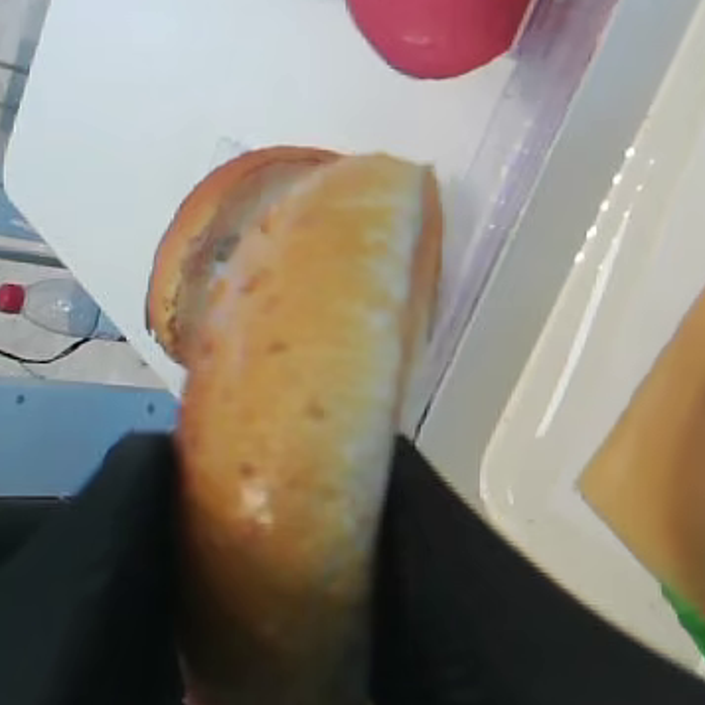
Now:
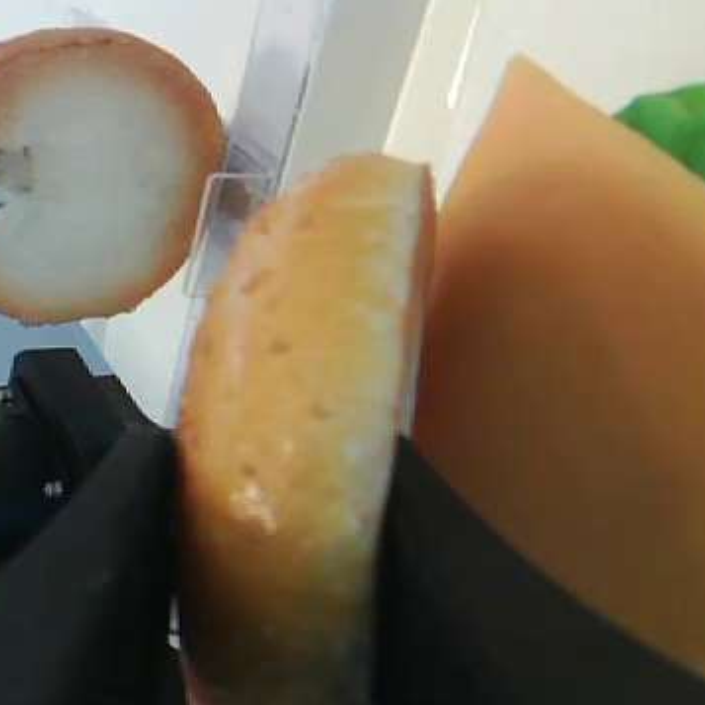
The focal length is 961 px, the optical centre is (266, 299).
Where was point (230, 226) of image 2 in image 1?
hidden
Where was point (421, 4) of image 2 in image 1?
[617, 156]
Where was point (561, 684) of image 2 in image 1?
on the gripper
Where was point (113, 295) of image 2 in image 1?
hidden
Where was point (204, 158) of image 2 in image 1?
hidden
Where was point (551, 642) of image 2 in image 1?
on the gripper
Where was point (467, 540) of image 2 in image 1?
on the gripper
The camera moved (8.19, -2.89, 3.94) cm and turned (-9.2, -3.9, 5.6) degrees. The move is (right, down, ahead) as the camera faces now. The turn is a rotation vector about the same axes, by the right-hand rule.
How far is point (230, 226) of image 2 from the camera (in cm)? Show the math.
Same point in image 1: hidden, so can't triangulate
Depth ≈ 30.6 cm
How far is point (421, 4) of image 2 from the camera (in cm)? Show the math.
Same point in image 1: (617, 156)
Lens distortion: small
With the camera's turn undone = (617, 156) rotated by (9.2, 3.9, -5.6) degrees = (685, -53)
Parallax in x = 685 − 421 = 264 px
Pixels from centre = 685 − 266 = 419 px
Depth = (focal length × move right − pixels from centre × move ahead) / parallax = (961 × 8.19 − 419 × 3.94) / 264 = (7870.59 − 1650.86) / 264 = 6219.73 / 264 = 23.6 cm
